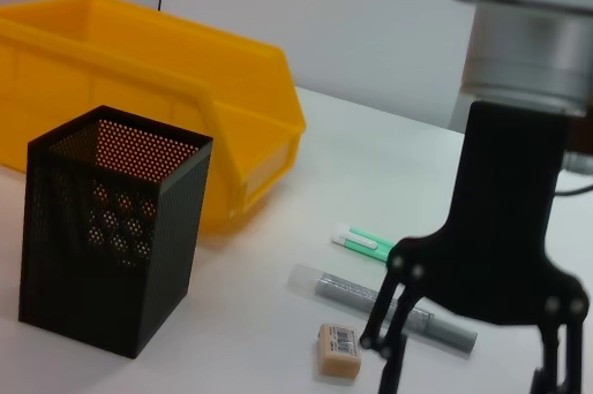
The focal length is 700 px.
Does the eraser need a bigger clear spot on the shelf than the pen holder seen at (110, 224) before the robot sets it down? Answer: no
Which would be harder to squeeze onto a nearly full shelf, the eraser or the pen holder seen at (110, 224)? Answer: the pen holder
